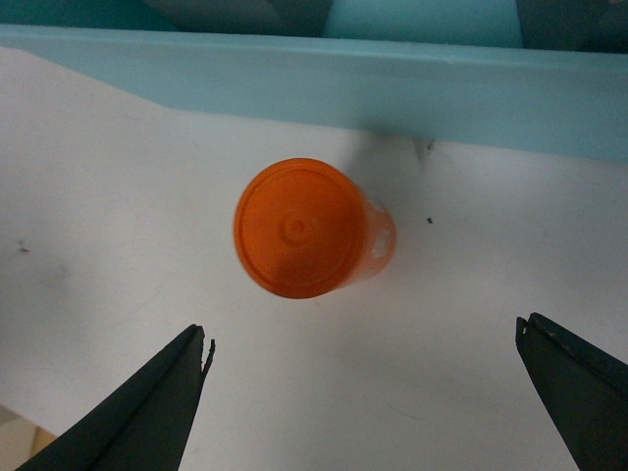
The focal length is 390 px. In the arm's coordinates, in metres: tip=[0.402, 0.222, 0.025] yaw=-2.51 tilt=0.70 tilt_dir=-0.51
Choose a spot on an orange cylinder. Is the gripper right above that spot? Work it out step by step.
Orange cylinder: at (310, 235)
Going straight down, the gripper lands at: (397, 305)
Offset right in the image ≈ -0.018 m
Offset up in the image ≈ 0.027 m
Image right, in the arm's axes = (cos(yaw), sin(yaw)) = (cos(-2.51), sin(-2.51)) = (-0.807, -0.590)
Image up, in the arm's axes = (-sin(yaw), cos(yaw)) = (0.590, -0.807)
Move = offset right * image right + offset up * image up = -0.018 * (-0.807, -0.590) + 0.027 * (0.590, -0.807) = (0.030, -0.011) m
Goal = tip + move = (0.402, 0.222) + (0.030, -0.011) = (0.432, 0.211) m
Length of the move = sqrt(0.030^2 + (-0.011)^2) = 0.032 m
Lined up (within 0.02 m)? 0.032 >= 0.02, so no
